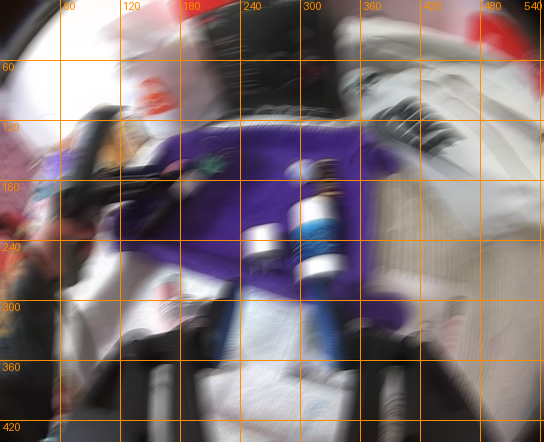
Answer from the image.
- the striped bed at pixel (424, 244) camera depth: 19.1 centimeters
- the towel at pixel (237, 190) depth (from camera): 26.8 centimeters
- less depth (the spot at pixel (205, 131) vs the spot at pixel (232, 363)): the spot at pixel (232, 363)
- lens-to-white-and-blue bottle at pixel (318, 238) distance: 17.6 centimeters
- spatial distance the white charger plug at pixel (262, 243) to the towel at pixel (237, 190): 10.6 centimeters
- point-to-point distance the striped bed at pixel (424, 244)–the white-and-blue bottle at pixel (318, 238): 13.1 centimeters
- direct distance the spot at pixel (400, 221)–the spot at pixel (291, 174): 14.9 centimeters
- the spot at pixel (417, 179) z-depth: 23.3 centimeters
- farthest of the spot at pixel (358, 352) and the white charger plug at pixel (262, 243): the white charger plug at pixel (262, 243)
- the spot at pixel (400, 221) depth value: 21.1 centimeters
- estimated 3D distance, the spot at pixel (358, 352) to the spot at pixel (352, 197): 18.8 centimeters
